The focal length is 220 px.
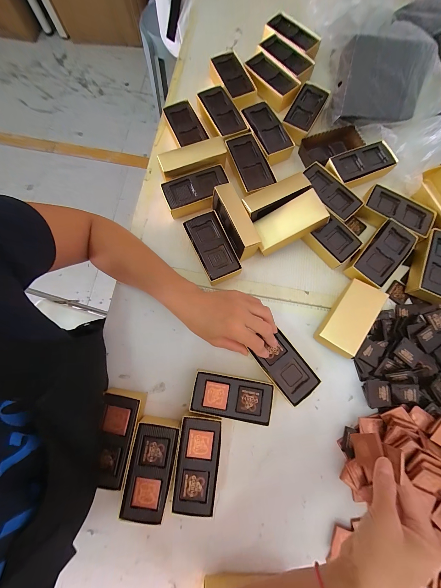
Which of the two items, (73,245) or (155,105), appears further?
(155,105)

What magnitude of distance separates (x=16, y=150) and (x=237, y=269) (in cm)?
201.7

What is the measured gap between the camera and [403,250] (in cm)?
35.8

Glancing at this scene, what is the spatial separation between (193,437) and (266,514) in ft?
0.514

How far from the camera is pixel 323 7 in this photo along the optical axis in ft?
1.539

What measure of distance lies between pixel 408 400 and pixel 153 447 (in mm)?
372

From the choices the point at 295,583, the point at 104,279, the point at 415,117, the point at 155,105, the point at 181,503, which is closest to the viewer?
the point at 295,583

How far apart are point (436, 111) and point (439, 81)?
43 millimetres

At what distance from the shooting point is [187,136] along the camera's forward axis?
420mm

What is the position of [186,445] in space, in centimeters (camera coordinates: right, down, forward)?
(-4.7, 20.5, 29.7)

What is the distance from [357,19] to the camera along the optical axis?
41.7 cm

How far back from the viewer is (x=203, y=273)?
14.58 inches

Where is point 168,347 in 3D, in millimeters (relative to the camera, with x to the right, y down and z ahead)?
(-84, 86, 356)

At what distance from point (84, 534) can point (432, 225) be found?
0.704 meters

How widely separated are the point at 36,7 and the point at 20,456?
292.0cm

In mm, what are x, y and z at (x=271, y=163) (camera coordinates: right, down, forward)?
(97, -248, 419)

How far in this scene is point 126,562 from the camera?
0.978ft

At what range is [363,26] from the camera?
0.419m

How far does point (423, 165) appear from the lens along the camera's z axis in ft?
1.178

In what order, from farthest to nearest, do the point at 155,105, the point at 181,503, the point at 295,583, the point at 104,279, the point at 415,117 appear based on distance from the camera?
the point at 155,105 > the point at 104,279 > the point at 415,117 > the point at 181,503 > the point at 295,583

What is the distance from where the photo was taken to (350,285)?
1.136 feet

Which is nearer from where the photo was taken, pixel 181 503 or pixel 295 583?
pixel 295 583
